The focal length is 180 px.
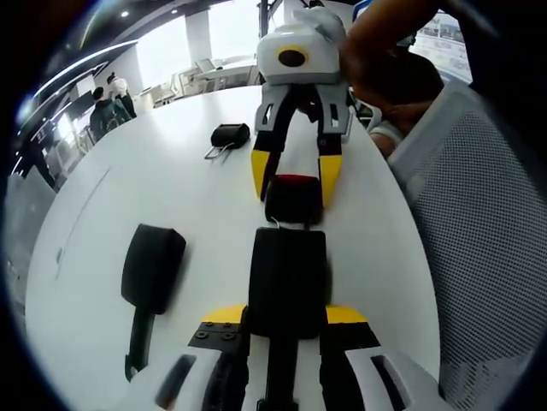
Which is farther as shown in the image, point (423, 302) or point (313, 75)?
point (313, 75)

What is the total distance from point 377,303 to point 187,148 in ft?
1.057

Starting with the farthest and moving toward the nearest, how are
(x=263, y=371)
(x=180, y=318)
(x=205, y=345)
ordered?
(x=180, y=318)
(x=263, y=371)
(x=205, y=345)

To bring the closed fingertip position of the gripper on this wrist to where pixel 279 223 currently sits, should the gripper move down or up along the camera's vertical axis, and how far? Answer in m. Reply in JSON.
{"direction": "up", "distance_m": 0.054}

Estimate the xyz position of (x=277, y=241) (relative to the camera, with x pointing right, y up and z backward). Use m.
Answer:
(-0.003, -0.016, -0.126)

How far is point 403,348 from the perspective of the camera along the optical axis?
0.301 ft

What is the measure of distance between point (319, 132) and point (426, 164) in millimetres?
152

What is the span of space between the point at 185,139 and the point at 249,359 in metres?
0.335

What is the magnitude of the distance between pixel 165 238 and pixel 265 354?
0.384 ft

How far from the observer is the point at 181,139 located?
0.273 m

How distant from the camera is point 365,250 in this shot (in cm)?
14.6

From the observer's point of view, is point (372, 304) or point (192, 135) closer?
point (372, 304)

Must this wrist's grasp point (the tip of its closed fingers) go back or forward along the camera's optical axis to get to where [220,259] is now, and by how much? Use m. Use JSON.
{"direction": "forward", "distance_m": 0.029}

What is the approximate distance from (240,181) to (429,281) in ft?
0.747

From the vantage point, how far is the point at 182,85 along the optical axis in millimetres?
2592

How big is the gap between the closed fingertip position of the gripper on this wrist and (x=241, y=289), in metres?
0.037

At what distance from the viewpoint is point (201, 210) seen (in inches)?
6.89

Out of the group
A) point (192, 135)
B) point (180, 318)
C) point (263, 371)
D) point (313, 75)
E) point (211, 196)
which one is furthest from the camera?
point (192, 135)

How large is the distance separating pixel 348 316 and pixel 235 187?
0.541 ft

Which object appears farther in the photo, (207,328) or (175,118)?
(175,118)

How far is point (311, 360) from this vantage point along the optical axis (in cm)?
9.7

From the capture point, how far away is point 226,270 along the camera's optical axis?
13.8 centimetres

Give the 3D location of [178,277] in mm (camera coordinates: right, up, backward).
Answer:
(-90, -51, -133)

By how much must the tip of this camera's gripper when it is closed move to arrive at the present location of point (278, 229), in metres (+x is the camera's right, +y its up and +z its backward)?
(-0.006, 0.050, -0.015)

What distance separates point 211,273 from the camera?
0.448 feet

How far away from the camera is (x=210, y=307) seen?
12.0 cm

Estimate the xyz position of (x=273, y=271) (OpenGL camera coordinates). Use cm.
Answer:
(-0.5, -3.0, -9.9)
